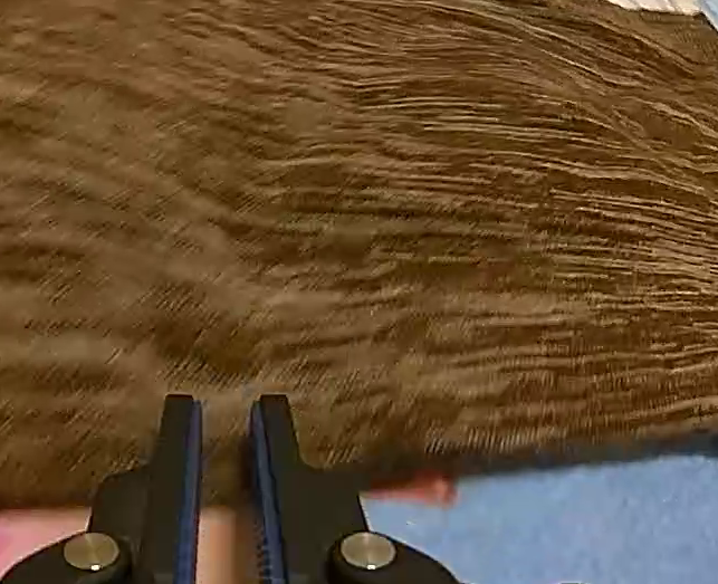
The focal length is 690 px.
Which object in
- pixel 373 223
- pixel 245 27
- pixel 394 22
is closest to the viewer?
pixel 373 223

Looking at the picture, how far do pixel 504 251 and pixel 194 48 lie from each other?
0.102m

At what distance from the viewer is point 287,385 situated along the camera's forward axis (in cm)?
14.0

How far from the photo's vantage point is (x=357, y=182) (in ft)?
0.575

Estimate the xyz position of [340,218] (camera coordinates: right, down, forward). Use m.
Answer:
(-0.005, -0.018, 0.169)

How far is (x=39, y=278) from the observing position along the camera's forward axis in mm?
115

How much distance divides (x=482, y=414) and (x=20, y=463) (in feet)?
0.314

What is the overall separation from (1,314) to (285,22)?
0.141m

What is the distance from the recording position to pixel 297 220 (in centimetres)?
16.3

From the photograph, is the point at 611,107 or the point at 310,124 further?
the point at 611,107

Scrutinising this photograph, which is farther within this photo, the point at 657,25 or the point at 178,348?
the point at 657,25

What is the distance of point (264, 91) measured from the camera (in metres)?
0.185

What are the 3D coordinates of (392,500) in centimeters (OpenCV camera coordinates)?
(0.8, 4.4, 14.1)

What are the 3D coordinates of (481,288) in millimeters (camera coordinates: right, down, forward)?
(32, -1, 176)

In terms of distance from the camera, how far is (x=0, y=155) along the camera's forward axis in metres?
0.117

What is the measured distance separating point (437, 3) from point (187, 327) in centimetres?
17.9

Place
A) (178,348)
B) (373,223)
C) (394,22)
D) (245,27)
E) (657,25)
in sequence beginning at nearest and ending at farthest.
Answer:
(178,348) < (373,223) < (245,27) < (394,22) < (657,25)

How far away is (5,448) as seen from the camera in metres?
0.103

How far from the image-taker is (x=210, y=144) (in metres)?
0.156

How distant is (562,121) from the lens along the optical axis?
22.3cm

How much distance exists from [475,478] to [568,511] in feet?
0.089

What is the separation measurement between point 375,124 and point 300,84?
25 millimetres

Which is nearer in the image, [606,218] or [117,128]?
[117,128]
